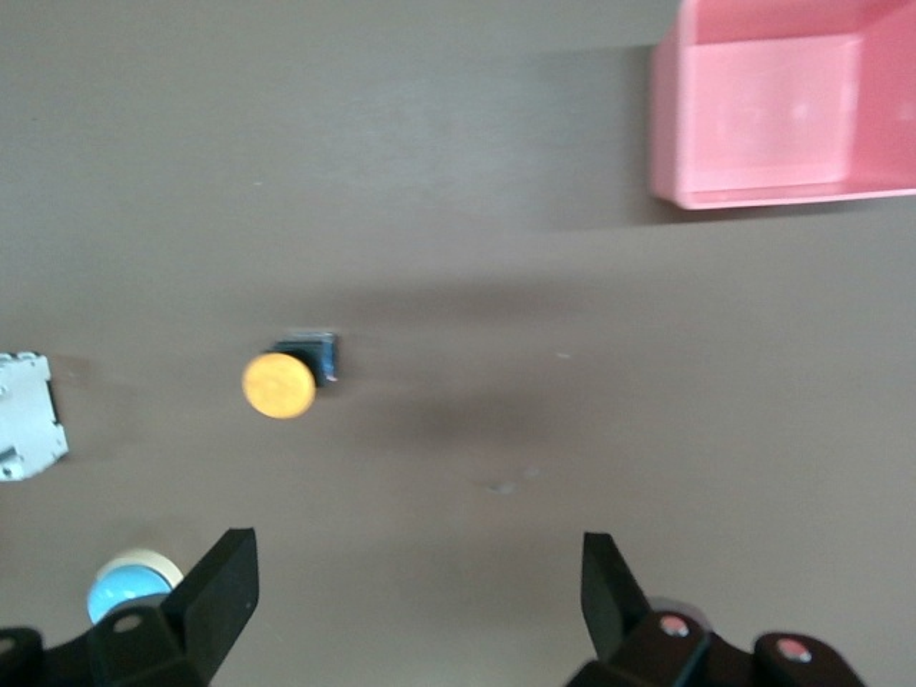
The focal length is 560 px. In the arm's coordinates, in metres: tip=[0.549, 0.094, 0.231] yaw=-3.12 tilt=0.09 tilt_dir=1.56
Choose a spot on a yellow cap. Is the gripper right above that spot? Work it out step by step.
Yellow cap: at (278, 382)
Going straight down, the gripper lands at: (443, 362)
Error right in the picture ≈ -0.092 m
Error up in the picture ≈ 0.008 m, after correcting for the viewing angle (in raw pixels, the point is below the landing spot)
Picture right, in the arm's axes = (cos(yaw), sin(yaw)) = (cos(-3.12), sin(-3.12)) = (-1.000, -0.022)
Picture up, in the arm's axes = (-sin(yaw), cos(yaw)) = (0.022, -1.000)
Move = error right × picture right + error up × picture up = -0.092 × (-1.000, -0.022) + 0.008 × (0.022, -1.000) = (0.092, -0.006) m
Target = tip + move = (0.549, 0.094) + (0.092, -0.006) = (0.641, 0.088) m
Distance to move = √(0.092² + (-0.006)²) = 0.092 m
Lined up (within 0.02 m)? 0.092 ≥ 0.02, so no
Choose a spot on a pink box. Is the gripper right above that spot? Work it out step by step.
Pink box: at (783, 99)
Going straight down, the gripper lands at: (443, 362)
Error right in the picture ≈ 0.223 m
Error up in the picture ≈ 0.171 m
Picture right, in the arm's axes = (cos(yaw), sin(yaw)) = (cos(-3.12), sin(-3.12)) = (-1.000, -0.022)
Picture up, in the arm's axes = (-sin(yaw), cos(yaw)) = (0.022, -1.000)
Move = error right × picture right + error up × picture up = 0.223 × (-1.000, -0.022) + 0.171 × (0.022, -1.000) = (-0.219, -0.176) m
Target = tip + move = (0.549, 0.094) + (-0.219, -0.176) = (0.330, -0.082) m
Distance to move = √((-0.219)² + (-0.176)²) = 0.281 m
Lined up (within 0.02 m)? 0.281 ≥ 0.02, so no
